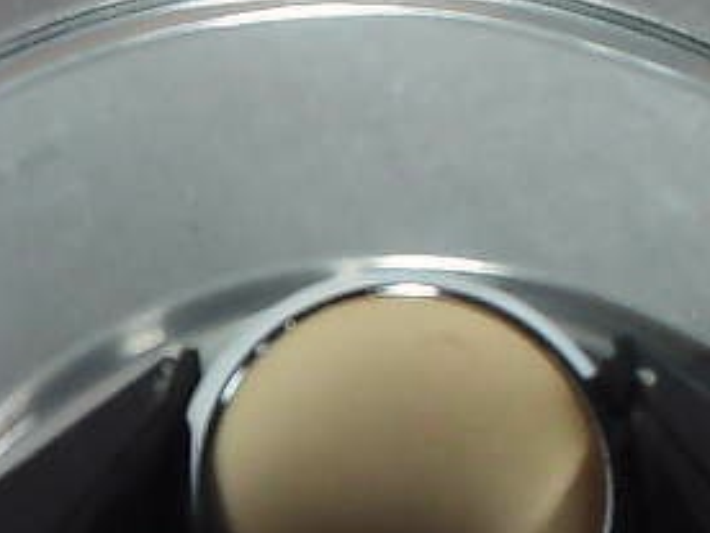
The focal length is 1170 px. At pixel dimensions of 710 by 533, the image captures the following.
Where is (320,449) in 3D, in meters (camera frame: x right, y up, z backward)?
(-0.003, -0.016, -0.106)

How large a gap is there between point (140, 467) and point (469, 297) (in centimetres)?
3.4

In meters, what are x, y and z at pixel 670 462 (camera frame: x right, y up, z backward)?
(0.027, -0.017, -0.103)

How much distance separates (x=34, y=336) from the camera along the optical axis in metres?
0.180

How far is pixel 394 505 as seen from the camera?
0.103m

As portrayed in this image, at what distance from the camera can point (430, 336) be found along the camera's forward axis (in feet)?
0.361

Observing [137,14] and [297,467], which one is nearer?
[297,467]

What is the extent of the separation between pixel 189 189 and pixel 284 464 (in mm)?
94

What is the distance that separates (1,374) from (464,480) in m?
0.095

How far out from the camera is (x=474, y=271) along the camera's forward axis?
188mm

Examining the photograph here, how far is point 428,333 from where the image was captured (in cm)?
11.0

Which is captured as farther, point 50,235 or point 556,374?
point 50,235

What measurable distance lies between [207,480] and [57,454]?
0.013m

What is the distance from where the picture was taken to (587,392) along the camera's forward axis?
0.110 m

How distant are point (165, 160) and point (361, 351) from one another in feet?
0.309

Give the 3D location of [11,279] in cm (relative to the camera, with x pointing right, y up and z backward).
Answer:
(-5.3, -0.2, -18.4)

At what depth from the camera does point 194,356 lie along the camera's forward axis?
128 millimetres

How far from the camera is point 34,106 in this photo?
0.195 metres

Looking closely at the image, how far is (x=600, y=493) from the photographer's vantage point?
0.105 meters
